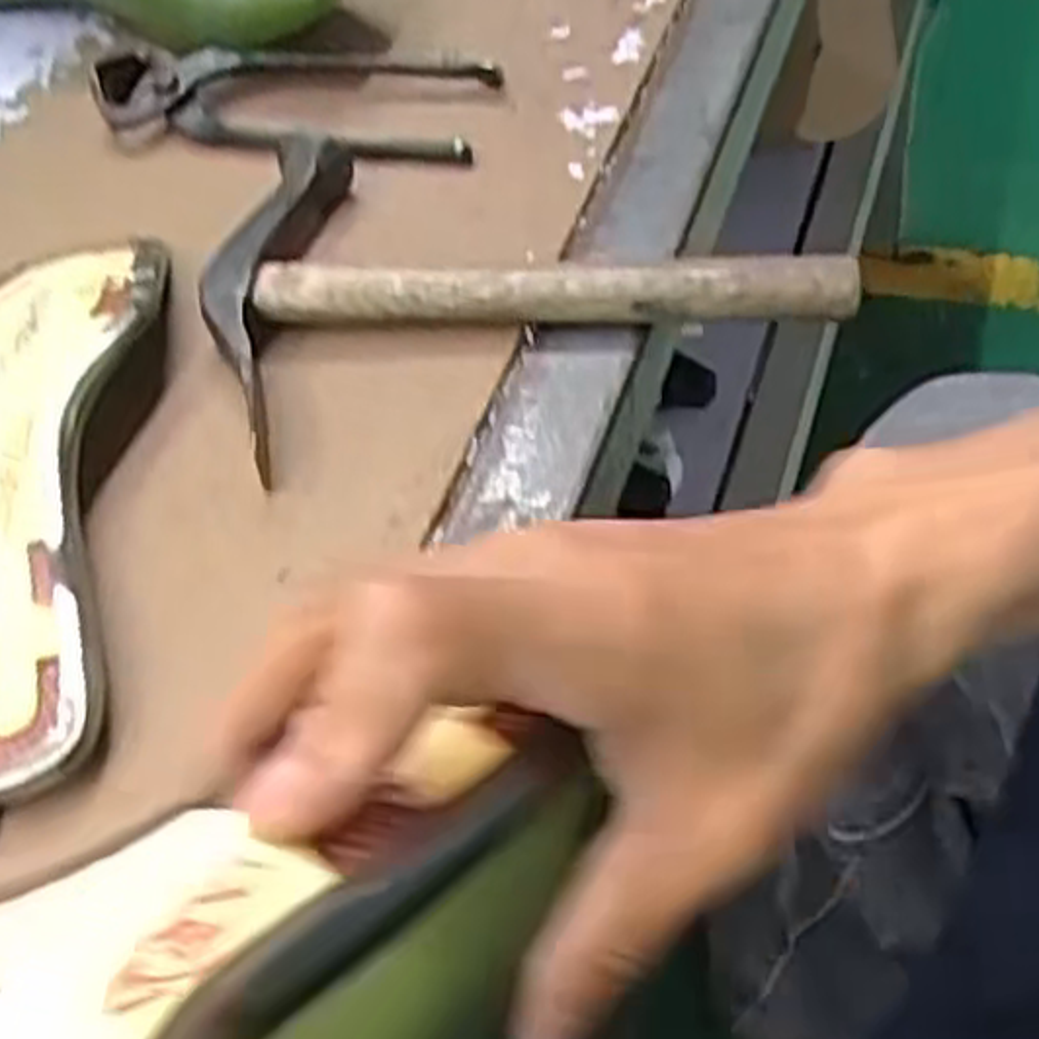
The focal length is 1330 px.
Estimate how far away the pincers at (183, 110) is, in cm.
57.3
